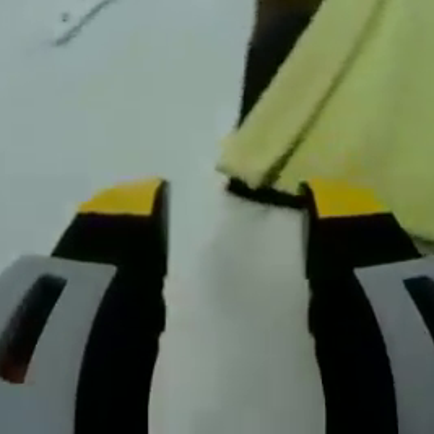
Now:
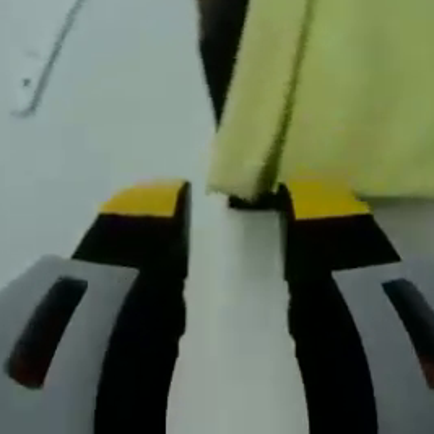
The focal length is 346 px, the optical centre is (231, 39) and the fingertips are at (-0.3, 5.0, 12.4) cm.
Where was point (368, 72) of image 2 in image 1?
[388, 120]
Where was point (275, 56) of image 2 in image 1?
[314, 82]
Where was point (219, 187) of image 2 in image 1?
[229, 169]
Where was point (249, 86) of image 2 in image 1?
[284, 99]
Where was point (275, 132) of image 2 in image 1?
[295, 144]
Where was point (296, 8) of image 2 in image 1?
[342, 48]
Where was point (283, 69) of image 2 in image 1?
[318, 95]
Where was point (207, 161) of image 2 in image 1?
[220, 148]
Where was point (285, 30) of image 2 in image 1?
[327, 61]
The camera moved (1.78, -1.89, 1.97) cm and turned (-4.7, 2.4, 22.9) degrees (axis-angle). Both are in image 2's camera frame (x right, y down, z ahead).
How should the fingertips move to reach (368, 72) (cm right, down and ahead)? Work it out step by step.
Match in image 1: (388, 120)
Lens distortion: significant, but it mostly cancels in the depth
With the camera's turn undone = (388, 120) rotated by (4.7, -2.4, -22.9) degrees = (383, 28)
Shift in y = 28 − 72 = -44 px
Pixels from centre = 28 − 39 = -11 px
Depth = (focal length × move down − pixels from centre × move ahead) ÷ shift = (346 × (-1.89) − (-11) × 1.97) ÷ (-44) = (-653.94 − (-21.67)) ÷ (-44) = -632.27 ÷ (-44) = 14.4 cm
Right of the camera ≈ 6.0 cm
Down from the camera ≈ 1.5 cm
From the fingertips = (right, down, depth) − fingertips = (6.0, 1.5, 14.4) − (-0.3, 5.0, 12.4) = (6.3, -3.5, 2.0) cm
Is that point where the fingertips would close? no
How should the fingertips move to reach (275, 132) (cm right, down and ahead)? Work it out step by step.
Match in image 1: (295, 144)
Lens distortion: small
With the camera's turn undone = (295, 144) rotated by (4.7, -2.4, -22.9) degrees = (309, 84)
Shift in y = 84 − 132 = -48 px
Pixels from centre = 84 − 39 = 45 px
Depth = (focal length × move down − pixels from centre × move ahead) ÷ shift = (346 × (-1.89) − 45 × 1.97) ÷ (-48) = (-653.94 − 88.65) ÷ (-48) = -742.59 ÷ (-48) = 15.5 cm
Right of the camera = (x − centre x) × depth ÷ focal length = (275 − 231) × 15.5 ÷ 346 = 2.0 cm
Down from the camera = (y − centre y) × depth ÷ focal length = (132 − 39) × 15.5 ÷ 346 = 4.2 cm
From the fingertips = (right, down, depth) − fingertips = (2.0, 4.2, 15.5) − (-0.3, 5.0, 12.4) = (2.3, -0.8, 3.1) cm
Is that point where the fingertips would close? no
